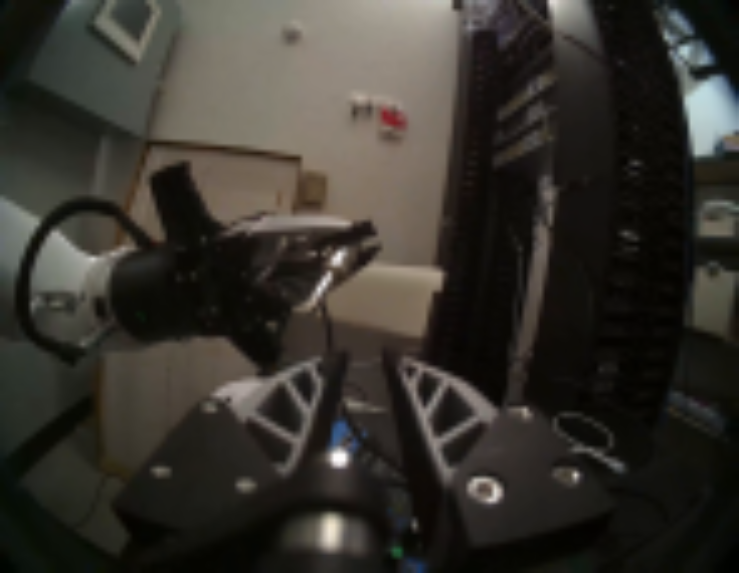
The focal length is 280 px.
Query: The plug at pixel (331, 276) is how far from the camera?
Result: 0.135 m
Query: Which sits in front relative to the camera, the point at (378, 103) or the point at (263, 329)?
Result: The point at (263, 329)
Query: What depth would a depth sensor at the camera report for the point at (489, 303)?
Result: 1.070 m
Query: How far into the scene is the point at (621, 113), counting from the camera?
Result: 0.375 m
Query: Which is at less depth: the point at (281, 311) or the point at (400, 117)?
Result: The point at (281, 311)
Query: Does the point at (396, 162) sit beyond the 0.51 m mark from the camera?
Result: Yes
